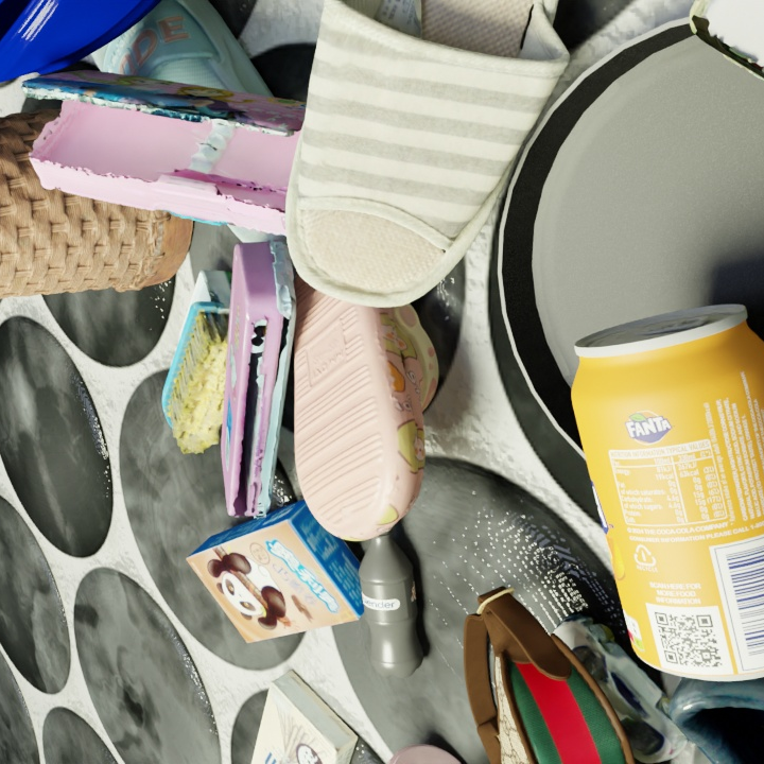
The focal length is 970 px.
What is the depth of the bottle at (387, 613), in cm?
65.5
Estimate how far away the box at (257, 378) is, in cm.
66.0
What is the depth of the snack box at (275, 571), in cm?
73.4
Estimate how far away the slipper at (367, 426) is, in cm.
58.7
